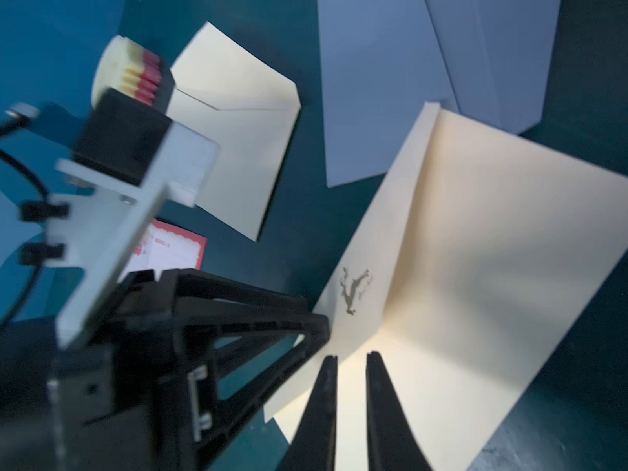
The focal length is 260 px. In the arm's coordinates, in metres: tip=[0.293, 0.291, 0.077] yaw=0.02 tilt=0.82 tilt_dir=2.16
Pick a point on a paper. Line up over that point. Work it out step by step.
Paper: pixel (234, 100)
Spot straight below the gripper: (403, 338)
Gap right in the image ≈ -0.163 m
Gap up in the image ≈ 0.192 m
Image right, in the arm's axes = (cos(yaw), sin(yaw)) = (cos(0.02), sin(0.02)) = (1.000, 0.020)
Image up, in the arm's axes = (-sin(yaw), cos(yaw)) = (-0.020, 1.000)
Move = gap right · image right + gap up · image up = -0.163 · (1.000, 0.020) + 0.192 · (-0.020, 1.000) = (-0.167, 0.189) m
New position = tip + move = (0.293, 0.291) + (-0.167, 0.189) = (0.126, 0.480) m
Length of the move = √((-0.167)² + 0.189²) = 0.252 m
Lined up to begin with (within 0.02 m)? 0.252 ≥ 0.02, so no
